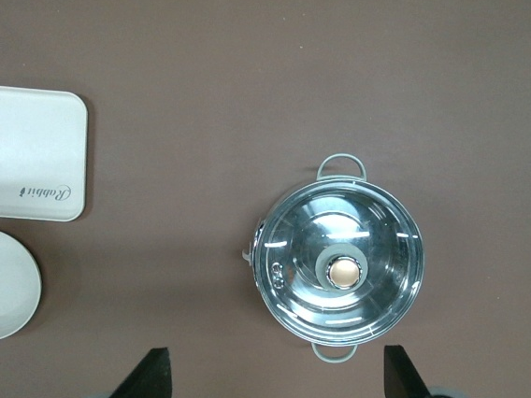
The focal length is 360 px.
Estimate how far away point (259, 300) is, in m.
0.654
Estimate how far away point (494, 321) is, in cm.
66.4
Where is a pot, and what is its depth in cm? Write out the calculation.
Location: (335, 256)
Opposite edges: (276, 319), (399, 203)
Size in the image = √((399 - 276)² + (319 - 203)²) = 169 px
True size ≈ 24.3 cm
Depth = focal length × true size / size in the image = 360 × 24.3 / 169 = 51.8 cm
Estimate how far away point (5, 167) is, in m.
0.623
